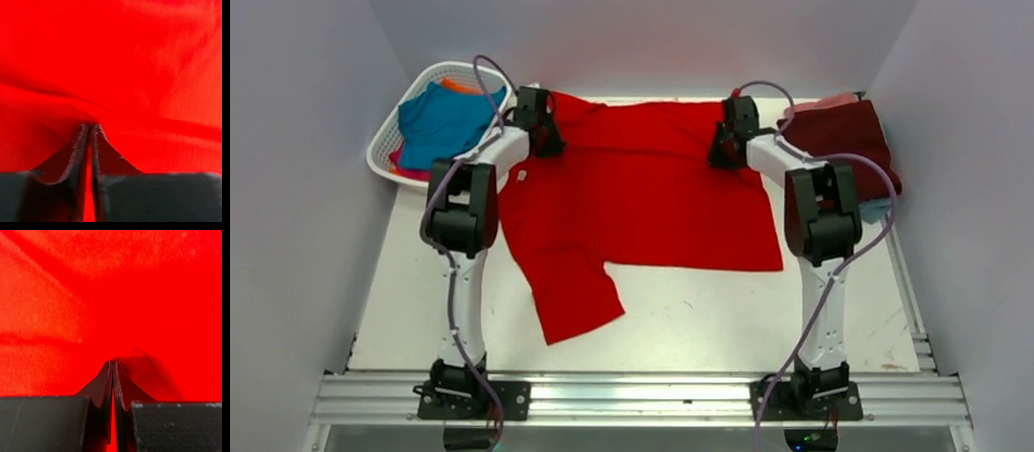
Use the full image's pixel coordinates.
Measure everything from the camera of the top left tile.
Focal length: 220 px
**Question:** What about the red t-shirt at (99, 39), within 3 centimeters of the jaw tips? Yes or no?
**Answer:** no

